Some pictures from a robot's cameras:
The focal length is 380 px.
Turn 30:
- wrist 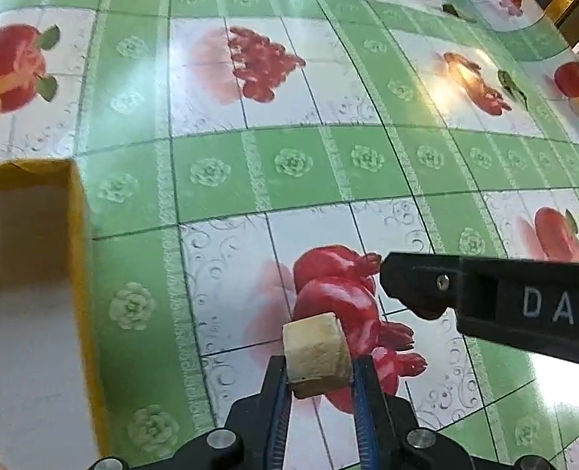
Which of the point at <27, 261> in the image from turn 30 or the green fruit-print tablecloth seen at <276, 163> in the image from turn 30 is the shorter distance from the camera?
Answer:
The nearer one is the point at <27, 261> in the image from turn 30.
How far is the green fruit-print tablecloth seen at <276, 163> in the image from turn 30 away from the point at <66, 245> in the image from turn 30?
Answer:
It's about 12.4 cm.
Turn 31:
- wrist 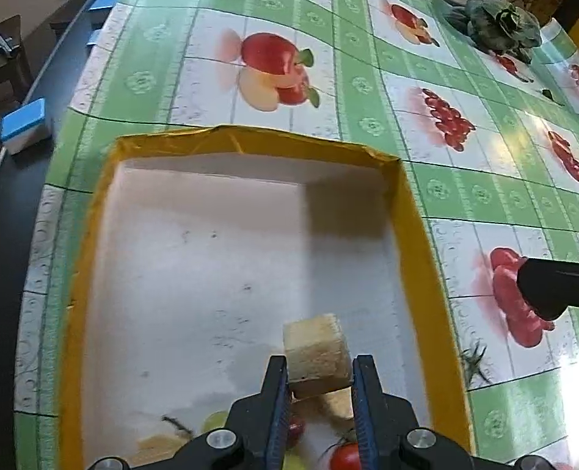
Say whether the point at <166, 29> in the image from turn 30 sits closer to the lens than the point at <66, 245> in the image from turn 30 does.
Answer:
No.
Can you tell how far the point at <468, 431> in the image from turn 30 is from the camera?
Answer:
Its depth is about 16.7 cm.
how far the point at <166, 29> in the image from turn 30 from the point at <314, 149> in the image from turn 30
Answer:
The distance is about 16.1 cm.
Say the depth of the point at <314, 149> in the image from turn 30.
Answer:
I'd say 22.7 cm.
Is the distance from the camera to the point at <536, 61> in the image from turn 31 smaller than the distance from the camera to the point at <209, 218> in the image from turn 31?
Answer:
No.
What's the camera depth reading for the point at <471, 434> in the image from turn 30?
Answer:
It's roughly 16.6 cm from the lens.
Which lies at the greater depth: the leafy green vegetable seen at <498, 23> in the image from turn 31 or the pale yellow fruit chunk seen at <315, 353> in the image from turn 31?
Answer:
The leafy green vegetable, I'd say.
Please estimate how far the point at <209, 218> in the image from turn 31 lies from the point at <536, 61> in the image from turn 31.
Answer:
Just about 69.8 cm.
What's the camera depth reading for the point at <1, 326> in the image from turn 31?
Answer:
17.6 cm or so.
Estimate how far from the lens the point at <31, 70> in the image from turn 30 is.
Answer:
Depth: 19.4 cm.
